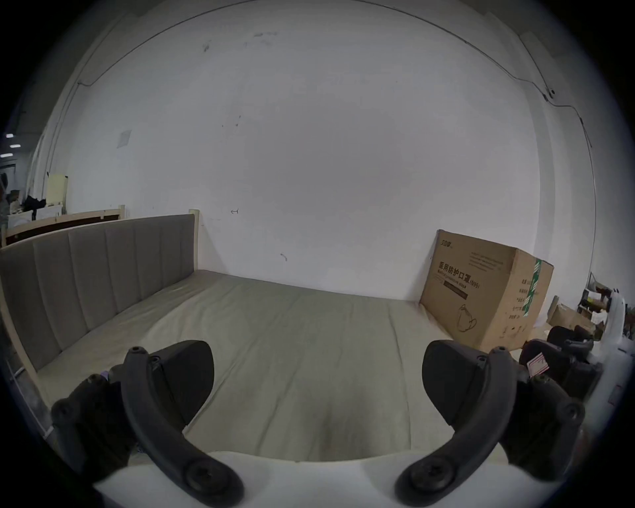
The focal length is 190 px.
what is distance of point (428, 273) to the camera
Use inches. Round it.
43 in
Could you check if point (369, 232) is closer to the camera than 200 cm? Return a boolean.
true
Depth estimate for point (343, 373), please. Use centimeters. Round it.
49 cm
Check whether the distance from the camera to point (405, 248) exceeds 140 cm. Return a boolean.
false
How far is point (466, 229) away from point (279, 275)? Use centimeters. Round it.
129 cm
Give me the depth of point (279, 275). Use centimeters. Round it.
109 cm
